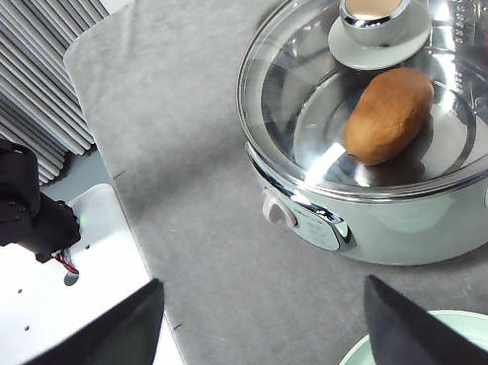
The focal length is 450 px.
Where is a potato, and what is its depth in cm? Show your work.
Pixel: (390, 112)
Endpoints: (360, 161), (416, 71)
Span in pixels = √((416 - 360)² + (161 - 71)²) = 106 px
Real span ≈ 8.8 cm
Depth = focal length × real span / span in pixels = 450 × 8.8 / 106 = 37.4 cm
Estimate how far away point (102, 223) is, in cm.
53.1
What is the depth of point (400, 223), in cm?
30.9
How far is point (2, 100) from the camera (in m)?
1.424
